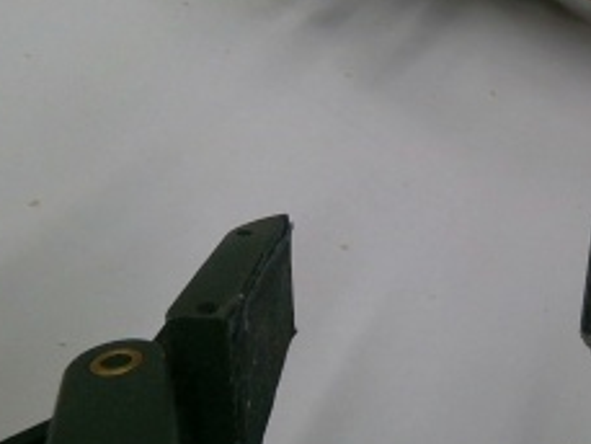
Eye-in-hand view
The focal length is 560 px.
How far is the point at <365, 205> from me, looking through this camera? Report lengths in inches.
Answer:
8.5 inches
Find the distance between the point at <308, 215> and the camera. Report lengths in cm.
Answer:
20.9 centimetres
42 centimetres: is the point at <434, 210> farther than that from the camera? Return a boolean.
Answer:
False
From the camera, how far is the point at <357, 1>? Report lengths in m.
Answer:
0.281 metres
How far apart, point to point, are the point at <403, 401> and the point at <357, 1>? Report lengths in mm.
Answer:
198 millimetres
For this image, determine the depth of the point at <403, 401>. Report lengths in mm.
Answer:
174 millimetres
